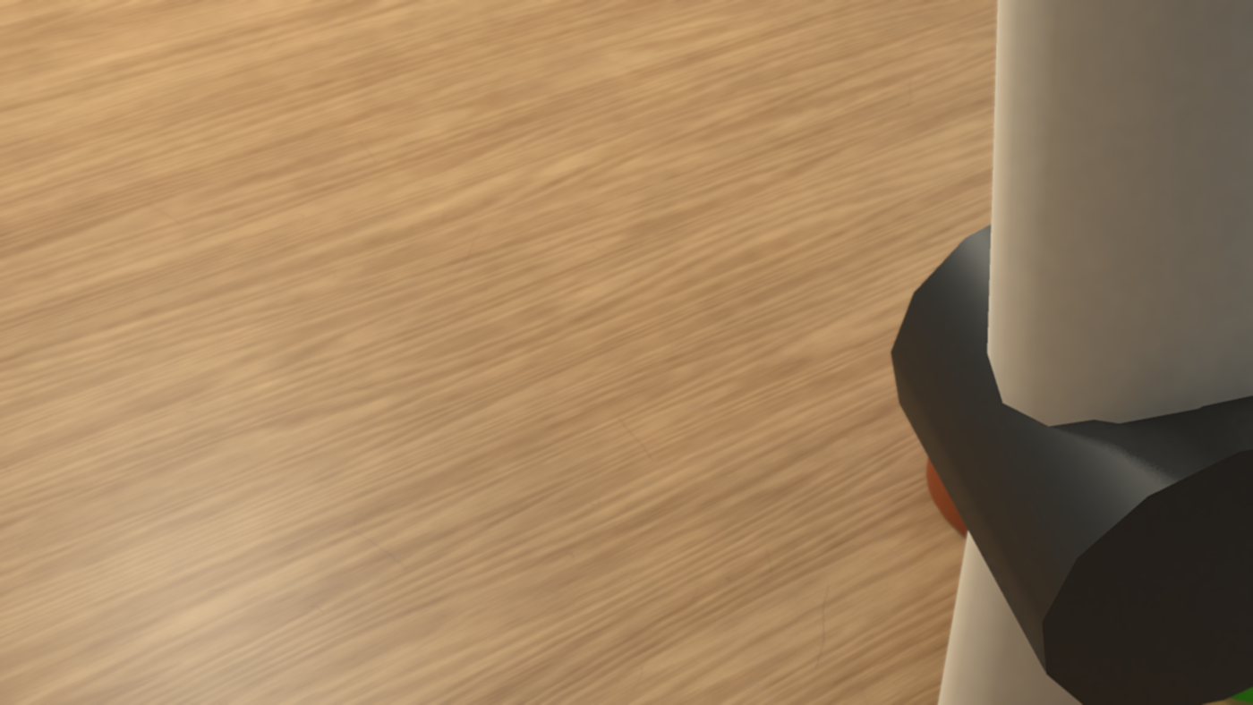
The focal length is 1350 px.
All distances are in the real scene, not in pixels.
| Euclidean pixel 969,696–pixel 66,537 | 14 in |
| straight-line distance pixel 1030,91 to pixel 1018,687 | 5 in |
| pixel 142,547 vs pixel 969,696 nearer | pixel 969,696 |
